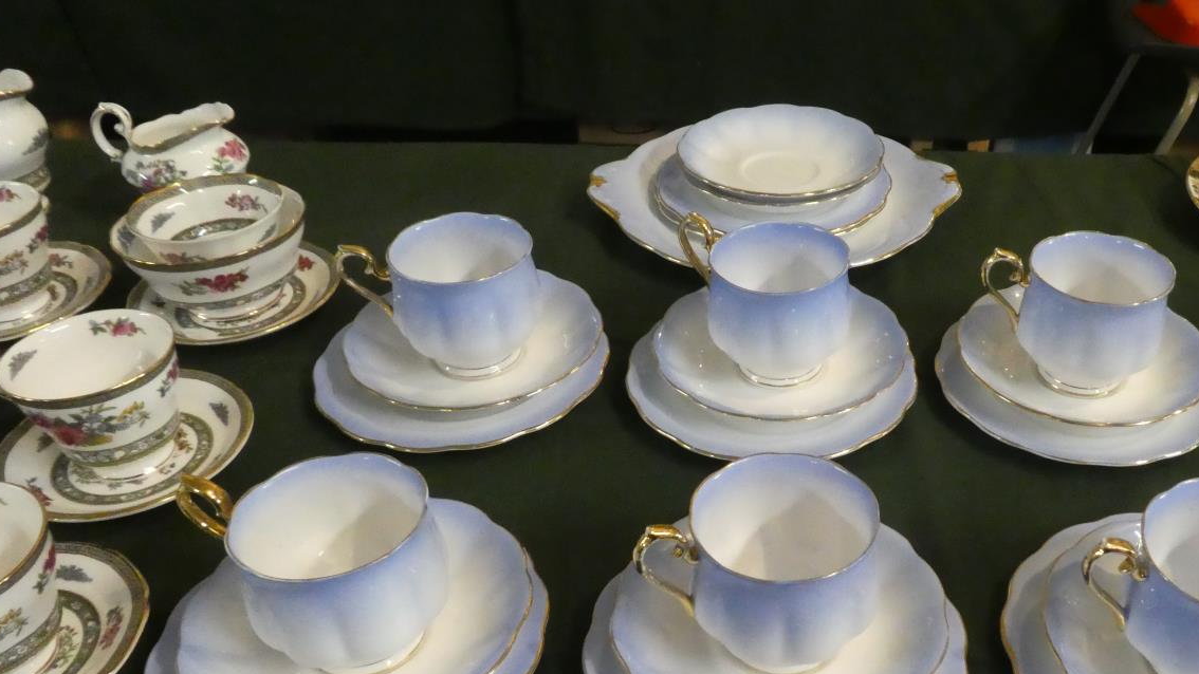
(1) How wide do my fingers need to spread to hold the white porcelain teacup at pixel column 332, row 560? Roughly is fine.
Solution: Roughly 91 millimeters
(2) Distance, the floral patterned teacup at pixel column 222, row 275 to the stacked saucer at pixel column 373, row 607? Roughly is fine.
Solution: Roughly 289 millimeters
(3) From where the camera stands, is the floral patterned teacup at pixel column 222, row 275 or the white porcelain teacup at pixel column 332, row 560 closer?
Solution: The white porcelain teacup
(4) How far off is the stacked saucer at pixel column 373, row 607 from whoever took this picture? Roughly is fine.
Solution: Roughly 496 millimeters
